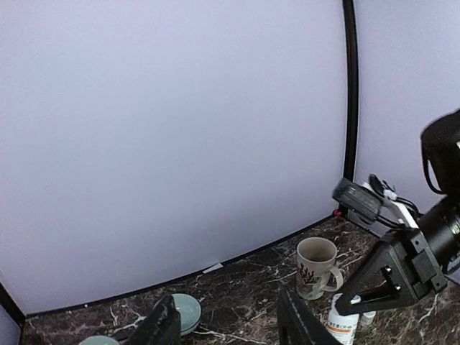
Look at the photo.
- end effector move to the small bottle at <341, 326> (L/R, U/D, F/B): Right by 11.8 cm; down by 13.7 cm; forward by 5.7 cm
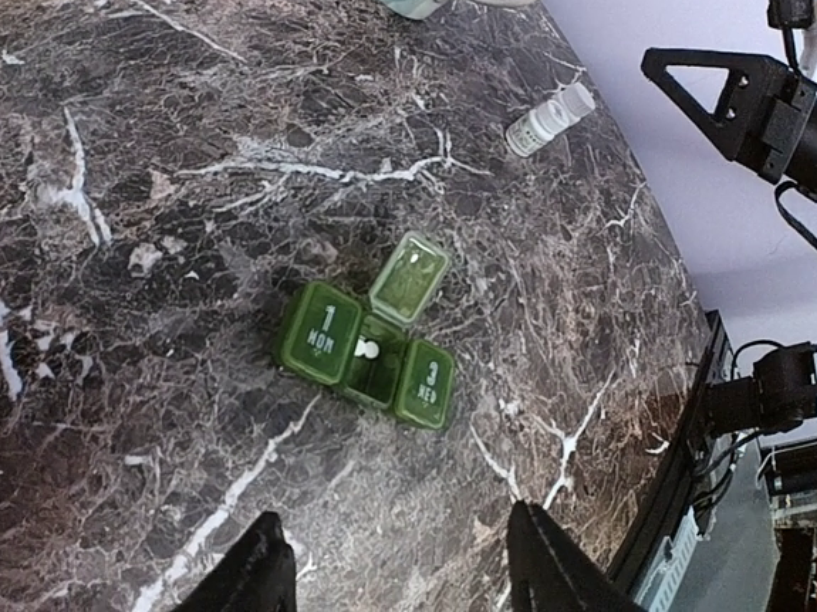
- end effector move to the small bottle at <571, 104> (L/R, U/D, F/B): Right by 14.9 cm; up by 6.5 cm; forward by 34.1 cm
